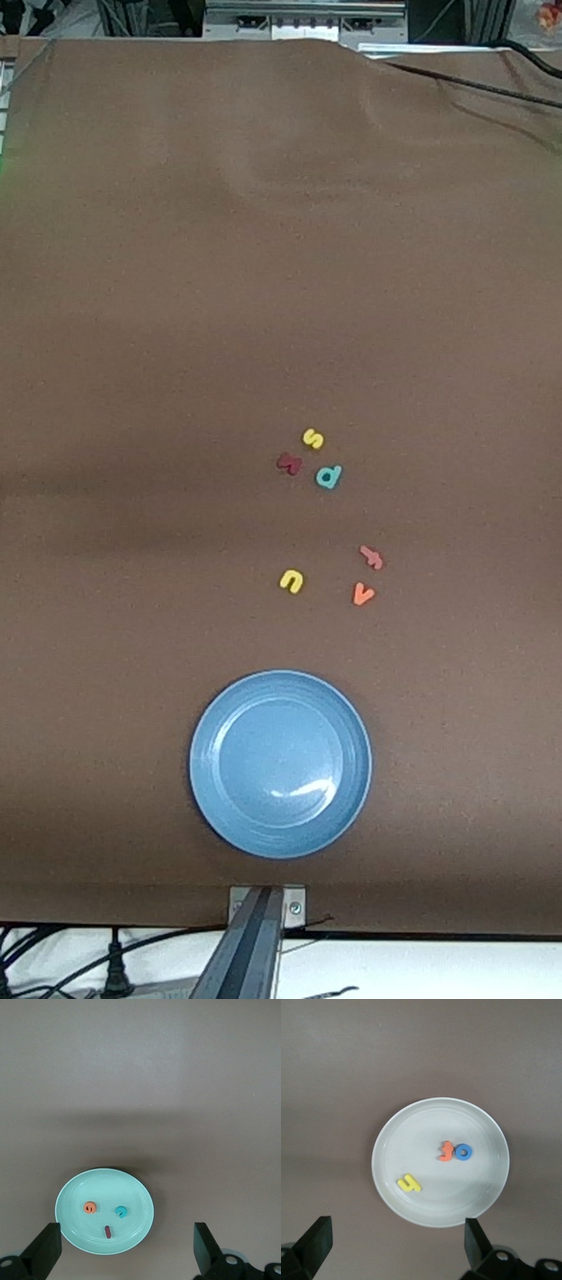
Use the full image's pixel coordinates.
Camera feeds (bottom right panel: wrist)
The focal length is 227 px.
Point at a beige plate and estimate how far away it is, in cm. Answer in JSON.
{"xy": [419, 1125], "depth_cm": 33.5}
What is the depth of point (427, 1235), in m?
0.383
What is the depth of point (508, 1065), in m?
0.316
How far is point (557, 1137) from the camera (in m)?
0.337
